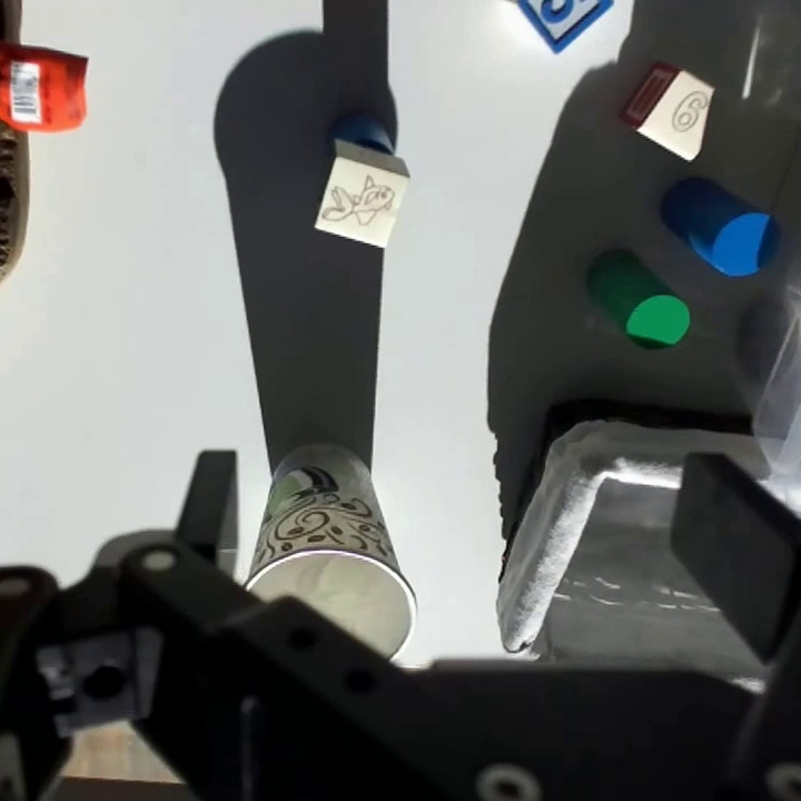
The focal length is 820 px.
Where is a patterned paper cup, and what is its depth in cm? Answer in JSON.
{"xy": [323, 563], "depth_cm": 39.9}
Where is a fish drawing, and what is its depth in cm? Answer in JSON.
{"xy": [377, 196], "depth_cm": 31.8}
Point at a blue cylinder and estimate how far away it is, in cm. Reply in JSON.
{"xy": [713, 220], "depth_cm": 36.4}
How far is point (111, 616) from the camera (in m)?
0.112
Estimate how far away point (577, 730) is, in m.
0.086
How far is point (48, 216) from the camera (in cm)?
41.4
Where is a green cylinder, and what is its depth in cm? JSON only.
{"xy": [634, 298], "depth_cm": 37.9}
